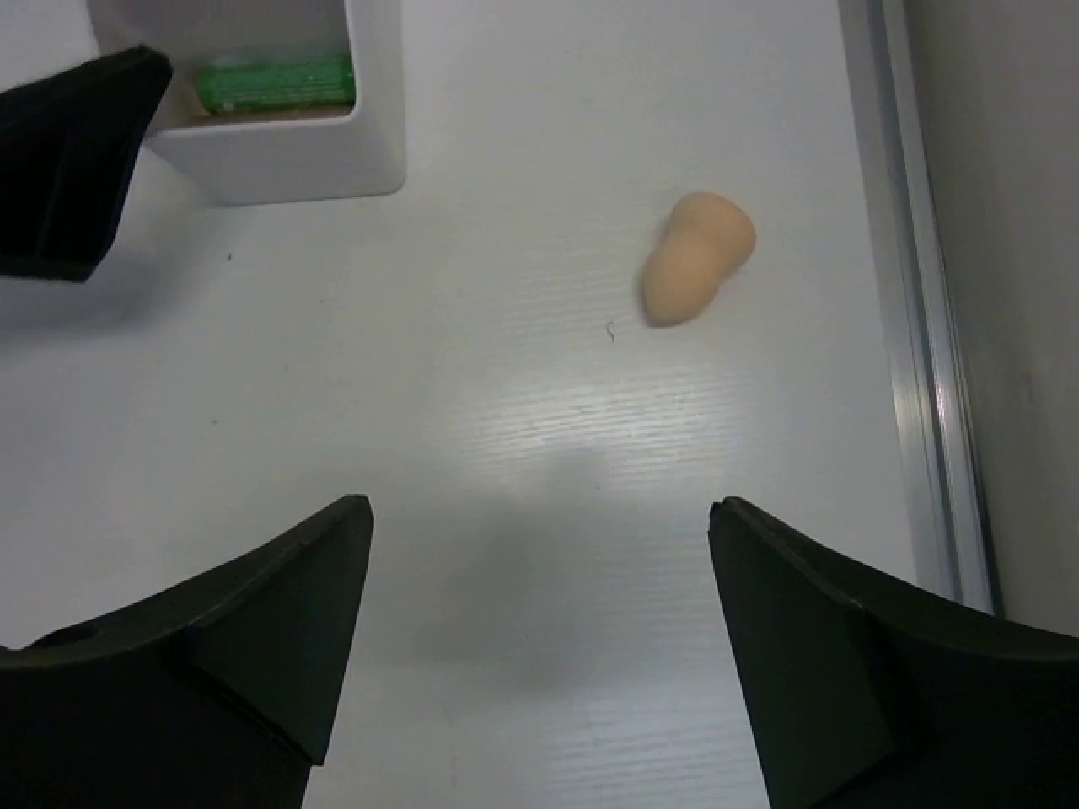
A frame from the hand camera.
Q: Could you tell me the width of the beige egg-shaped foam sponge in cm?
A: 3 cm
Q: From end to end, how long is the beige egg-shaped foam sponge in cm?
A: 6 cm
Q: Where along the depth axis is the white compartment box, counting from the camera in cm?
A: 27 cm
